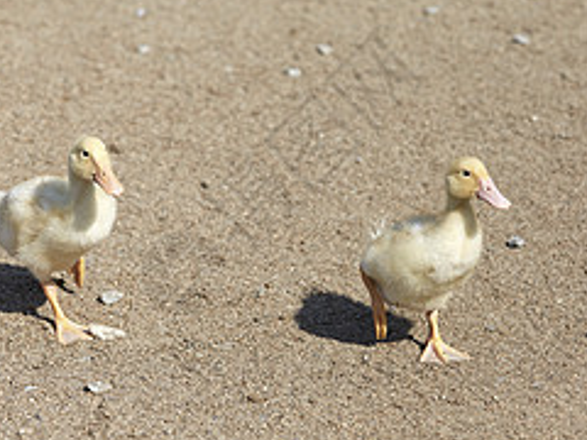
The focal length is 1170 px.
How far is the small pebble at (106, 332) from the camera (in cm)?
617.4
